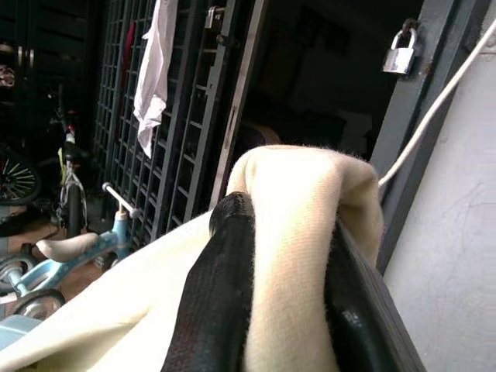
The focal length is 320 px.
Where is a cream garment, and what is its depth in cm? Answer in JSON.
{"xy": [150, 97], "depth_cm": 115.6}
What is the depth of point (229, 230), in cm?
6.7
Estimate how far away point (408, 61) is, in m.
0.537
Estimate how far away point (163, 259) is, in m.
0.110
